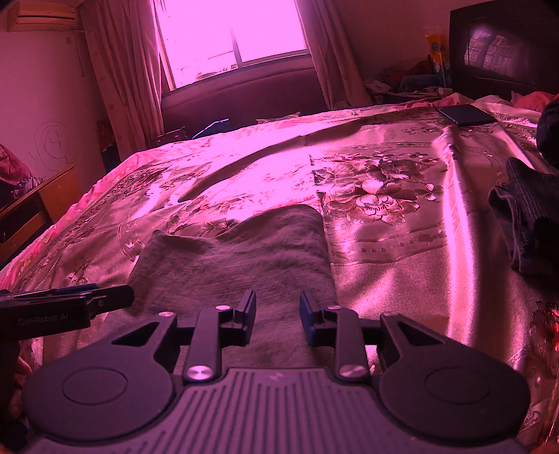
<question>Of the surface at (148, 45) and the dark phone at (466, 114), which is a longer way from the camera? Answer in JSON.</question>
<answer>{"value": "surface at (148, 45)"}</answer>
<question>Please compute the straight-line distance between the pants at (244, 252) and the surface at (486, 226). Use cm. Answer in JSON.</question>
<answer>{"value_cm": 25.2}</answer>
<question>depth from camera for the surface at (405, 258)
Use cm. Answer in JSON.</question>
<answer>{"value_cm": 22.1}</answer>
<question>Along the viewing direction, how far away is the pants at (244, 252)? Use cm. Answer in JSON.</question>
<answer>{"value_cm": 24.8}</answer>
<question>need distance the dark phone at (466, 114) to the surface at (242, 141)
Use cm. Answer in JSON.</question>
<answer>{"value_cm": 79.0}</answer>
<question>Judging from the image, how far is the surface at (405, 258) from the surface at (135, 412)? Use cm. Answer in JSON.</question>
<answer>{"value_cm": 23.6}</answer>
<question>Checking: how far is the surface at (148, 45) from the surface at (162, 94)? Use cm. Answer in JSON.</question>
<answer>{"value_cm": 54.0}</answer>
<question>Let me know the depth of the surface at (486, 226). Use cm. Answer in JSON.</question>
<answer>{"value_cm": 20.3}</answer>
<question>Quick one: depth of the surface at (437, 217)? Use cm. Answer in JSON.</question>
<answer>{"value_cm": 25.2}</answer>
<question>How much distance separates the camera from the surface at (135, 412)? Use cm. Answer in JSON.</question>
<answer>{"value_cm": 3.9}</answer>
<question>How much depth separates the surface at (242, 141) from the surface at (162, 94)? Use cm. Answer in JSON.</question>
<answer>{"value_cm": 119.0}</answer>
